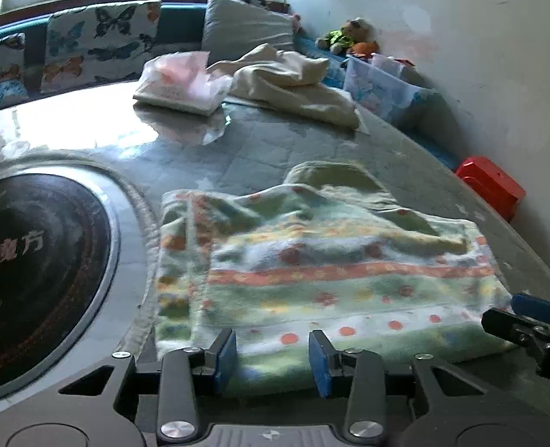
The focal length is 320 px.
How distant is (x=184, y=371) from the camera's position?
8.2cm

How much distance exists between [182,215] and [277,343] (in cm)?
12.5

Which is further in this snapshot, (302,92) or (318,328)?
(302,92)

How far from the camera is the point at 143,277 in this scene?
206 mm

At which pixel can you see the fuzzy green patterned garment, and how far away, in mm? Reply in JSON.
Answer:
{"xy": [314, 275], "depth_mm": 210}

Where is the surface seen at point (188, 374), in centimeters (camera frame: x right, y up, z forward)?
(-2.5, -4.2, 8.1)

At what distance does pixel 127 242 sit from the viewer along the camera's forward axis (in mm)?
226

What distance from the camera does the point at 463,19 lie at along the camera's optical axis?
1.180m

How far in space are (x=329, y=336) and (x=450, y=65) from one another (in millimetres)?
1698

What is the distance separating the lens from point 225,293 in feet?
0.599

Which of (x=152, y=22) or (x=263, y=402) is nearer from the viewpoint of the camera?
(x=263, y=402)

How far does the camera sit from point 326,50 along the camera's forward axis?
5.890 feet

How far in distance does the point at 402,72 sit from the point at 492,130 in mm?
517

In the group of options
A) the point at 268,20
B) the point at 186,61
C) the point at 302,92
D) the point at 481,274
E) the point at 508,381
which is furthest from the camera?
the point at 268,20

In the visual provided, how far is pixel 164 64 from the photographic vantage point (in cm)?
39.0

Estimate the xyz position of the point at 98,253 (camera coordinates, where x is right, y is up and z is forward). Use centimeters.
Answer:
(-13.0, -2.0, 21.2)

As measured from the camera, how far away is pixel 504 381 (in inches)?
7.61

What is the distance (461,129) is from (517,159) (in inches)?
13.04
